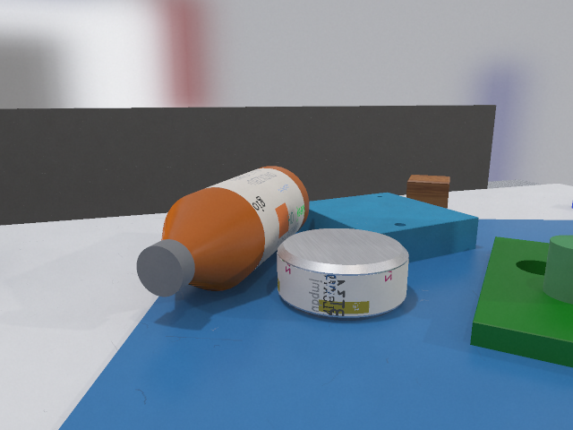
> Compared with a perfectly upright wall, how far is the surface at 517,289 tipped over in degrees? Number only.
90
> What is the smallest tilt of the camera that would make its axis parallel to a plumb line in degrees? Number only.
76
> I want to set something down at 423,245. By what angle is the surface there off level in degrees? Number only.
90
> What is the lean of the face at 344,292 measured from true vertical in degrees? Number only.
0
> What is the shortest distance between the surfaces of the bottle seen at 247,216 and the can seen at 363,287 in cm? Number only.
1.0
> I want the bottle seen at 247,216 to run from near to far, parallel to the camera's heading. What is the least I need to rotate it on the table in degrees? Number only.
19
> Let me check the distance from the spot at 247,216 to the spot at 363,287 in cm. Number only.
8.7
